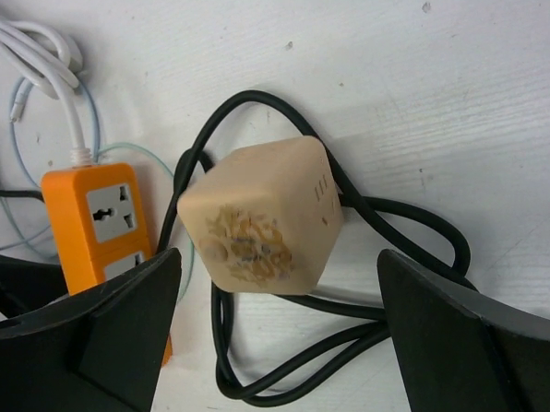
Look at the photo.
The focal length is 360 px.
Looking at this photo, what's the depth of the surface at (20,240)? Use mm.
Estimated at 368 mm.
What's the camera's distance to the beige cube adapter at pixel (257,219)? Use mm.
Close to 140 mm.
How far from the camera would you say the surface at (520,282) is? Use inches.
6.9 in from the camera.
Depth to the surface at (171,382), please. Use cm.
29.3 cm from the camera.
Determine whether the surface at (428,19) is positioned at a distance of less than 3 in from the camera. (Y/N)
N
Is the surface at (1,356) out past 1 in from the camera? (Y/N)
Y
